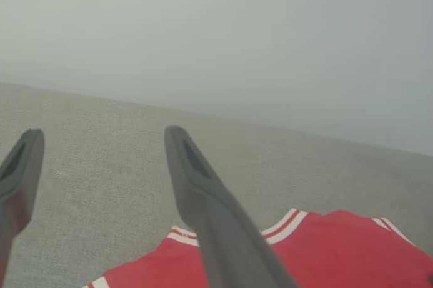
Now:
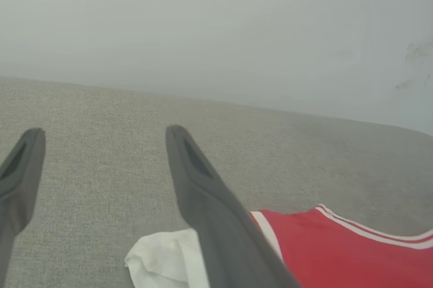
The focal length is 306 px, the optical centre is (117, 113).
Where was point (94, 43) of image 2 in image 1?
[146, 65]
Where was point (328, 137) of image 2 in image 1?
[387, 168]
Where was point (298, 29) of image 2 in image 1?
[354, 57]
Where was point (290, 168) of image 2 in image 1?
[349, 196]
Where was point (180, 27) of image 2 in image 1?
[231, 51]
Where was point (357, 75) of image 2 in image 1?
[416, 105]
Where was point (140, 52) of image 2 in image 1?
[191, 75]
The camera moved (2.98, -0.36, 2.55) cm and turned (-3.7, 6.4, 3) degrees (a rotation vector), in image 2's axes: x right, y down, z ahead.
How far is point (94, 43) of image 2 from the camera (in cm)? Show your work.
In image 1: (146, 65)
Lens distortion: small
Without the rotation = (146, 65) rotated by (3.7, -6.4, -3) degrees = (109, 44)
Shift in x = 109 − 94 = 15 px
Pixels from centre = 109 − 117 = -8 px
Depth = (focal length × move right − pixels from centre × move ahead) ÷ shift = (306 × 2.98 − (-8) × 2.55) ÷ 15 = (911.88 − (-20.4)) ÷ 15 = 932.28 ÷ 15 = 62.2 cm
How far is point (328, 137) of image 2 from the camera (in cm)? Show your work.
In image 1: (387, 168)
Lens distortion: too large to triangulate
Depth ≈ 44.4 cm
